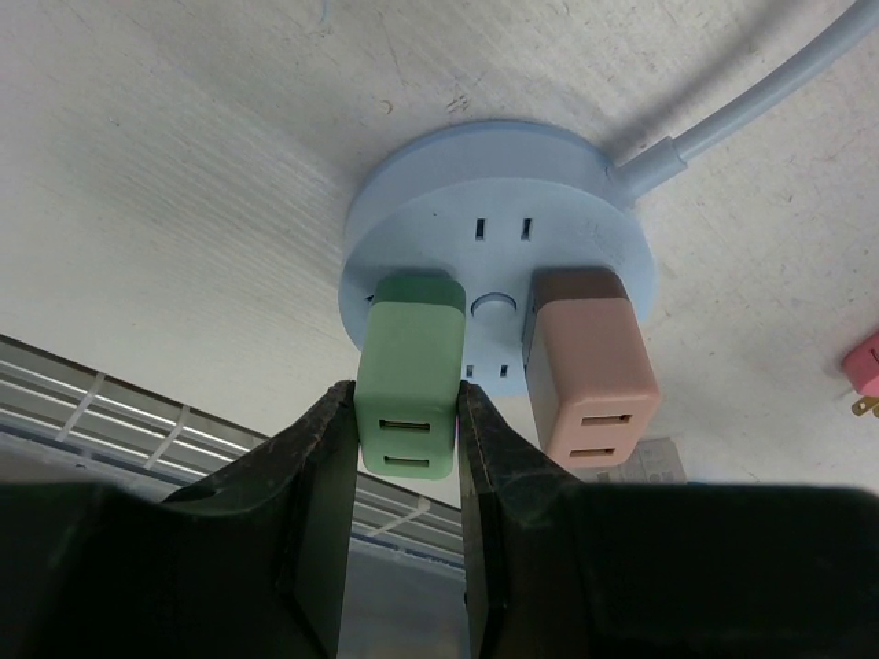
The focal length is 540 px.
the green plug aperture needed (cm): 2.6
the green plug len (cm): 5.6
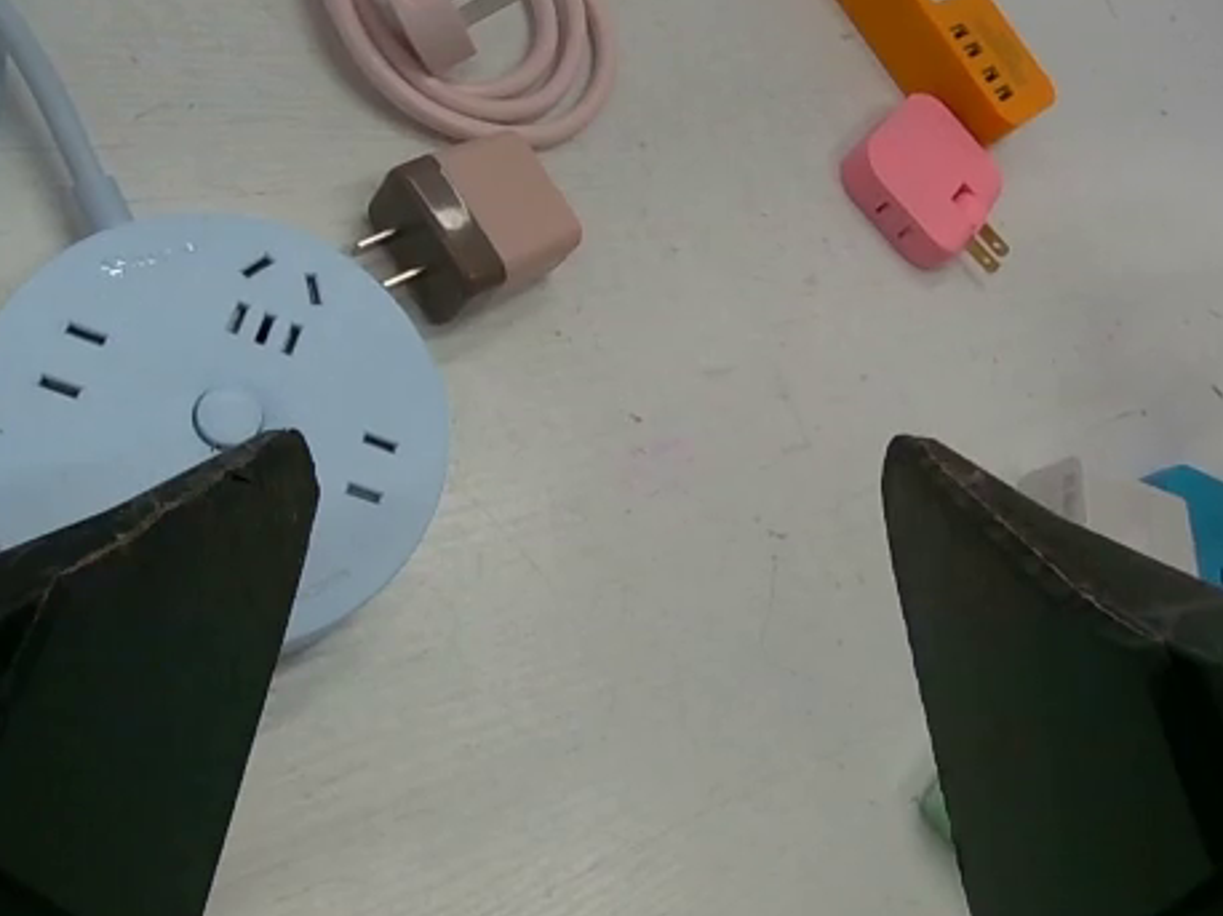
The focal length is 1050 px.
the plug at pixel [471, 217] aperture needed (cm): 4.9
